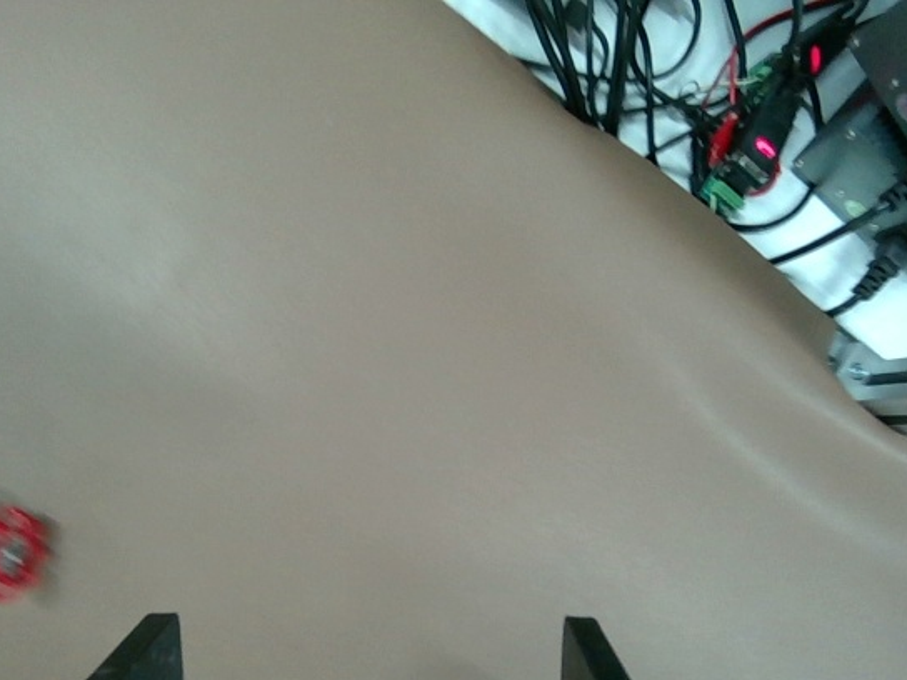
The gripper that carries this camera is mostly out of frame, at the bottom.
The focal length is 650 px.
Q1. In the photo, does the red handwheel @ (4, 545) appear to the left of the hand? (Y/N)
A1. Y

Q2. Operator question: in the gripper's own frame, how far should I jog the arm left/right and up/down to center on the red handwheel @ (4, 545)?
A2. left by 0.215 m / down by 0.031 m

